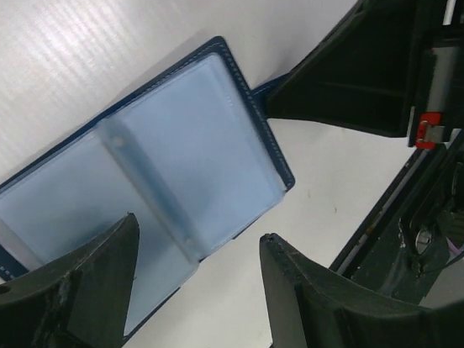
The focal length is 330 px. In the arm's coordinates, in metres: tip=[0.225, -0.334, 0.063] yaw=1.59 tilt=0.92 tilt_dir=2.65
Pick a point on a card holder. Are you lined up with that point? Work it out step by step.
Card holder: pixel (144, 162)
Spot straight below the gripper: (167, 229)
Offset right in the picture ≈ -0.012 m
Offset up in the picture ≈ 0.036 m
Picture right, in the arm's axes = (cos(yaw), sin(yaw)) = (cos(1.59), sin(1.59)) = (-0.019, 1.000)
Picture up, in the arm's axes = (-sin(yaw), cos(yaw)) = (-1.000, -0.019)
Move = offset right × picture right + offset up × picture up = -0.012 × (-0.019, 1.000) + 0.036 × (-1.000, -0.019) = (-0.036, -0.013) m
New position = tip + move = (0.225, -0.334) + (-0.036, -0.013) = (0.189, -0.347) m
Length of the move = √((-0.036)² + (-0.013)²) = 0.038 m
Lined up (within 0.02 m)? 0.038 ≥ 0.02, so no
